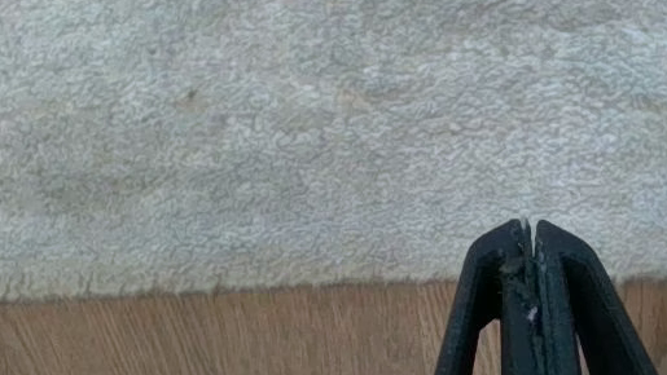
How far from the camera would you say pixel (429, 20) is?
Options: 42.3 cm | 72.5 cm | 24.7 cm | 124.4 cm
42.3 cm

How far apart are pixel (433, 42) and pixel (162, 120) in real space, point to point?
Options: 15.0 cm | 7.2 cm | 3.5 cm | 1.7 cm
15.0 cm

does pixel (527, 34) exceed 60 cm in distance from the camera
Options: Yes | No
No

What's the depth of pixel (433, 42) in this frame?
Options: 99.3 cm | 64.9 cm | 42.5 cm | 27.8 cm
42.5 cm

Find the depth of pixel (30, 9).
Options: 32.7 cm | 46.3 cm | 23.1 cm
46.3 cm

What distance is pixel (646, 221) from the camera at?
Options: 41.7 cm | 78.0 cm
41.7 cm

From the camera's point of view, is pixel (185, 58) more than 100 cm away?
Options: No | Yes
No

